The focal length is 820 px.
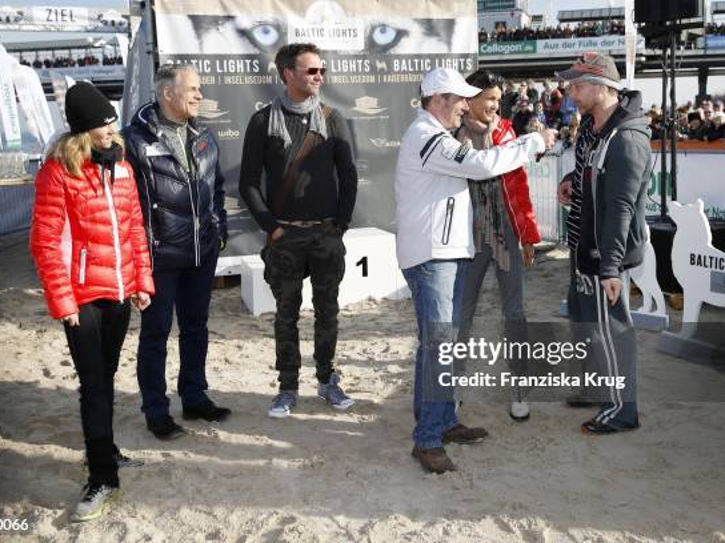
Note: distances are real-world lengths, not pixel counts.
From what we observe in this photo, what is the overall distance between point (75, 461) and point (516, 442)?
2287 millimetres

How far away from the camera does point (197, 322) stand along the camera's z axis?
4618 millimetres

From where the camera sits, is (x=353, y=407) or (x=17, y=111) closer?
(x=353, y=407)

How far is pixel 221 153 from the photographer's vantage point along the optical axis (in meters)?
7.95

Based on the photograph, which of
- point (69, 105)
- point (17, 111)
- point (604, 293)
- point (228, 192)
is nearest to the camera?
point (69, 105)

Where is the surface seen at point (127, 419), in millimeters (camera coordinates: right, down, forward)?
(-1374, 868, 4795)

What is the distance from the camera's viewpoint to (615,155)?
13.2 feet

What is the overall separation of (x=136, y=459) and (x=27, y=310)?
4125 millimetres

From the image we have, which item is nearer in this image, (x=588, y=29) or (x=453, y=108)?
(x=453, y=108)

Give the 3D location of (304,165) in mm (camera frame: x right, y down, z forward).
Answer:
(-317, -579, 4499)

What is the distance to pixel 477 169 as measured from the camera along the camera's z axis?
11.8ft

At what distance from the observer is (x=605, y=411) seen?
4432 millimetres

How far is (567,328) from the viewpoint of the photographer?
19.6 ft

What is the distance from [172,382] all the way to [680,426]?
3.16 m

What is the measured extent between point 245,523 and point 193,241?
155cm

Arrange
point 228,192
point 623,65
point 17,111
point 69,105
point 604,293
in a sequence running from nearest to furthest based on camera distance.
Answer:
point 69,105 < point 604,293 < point 228,192 < point 17,111 < point 623,65

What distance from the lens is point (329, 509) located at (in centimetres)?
358

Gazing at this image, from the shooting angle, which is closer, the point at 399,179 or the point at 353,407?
the point at 399,179

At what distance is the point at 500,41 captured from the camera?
43.4 meters

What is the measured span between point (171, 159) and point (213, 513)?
179 centimetres

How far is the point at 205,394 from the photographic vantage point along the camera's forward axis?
5055 millimetres

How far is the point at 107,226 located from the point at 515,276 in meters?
2.14

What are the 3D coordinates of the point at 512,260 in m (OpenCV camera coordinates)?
(0.80, -0.06, 4.43)
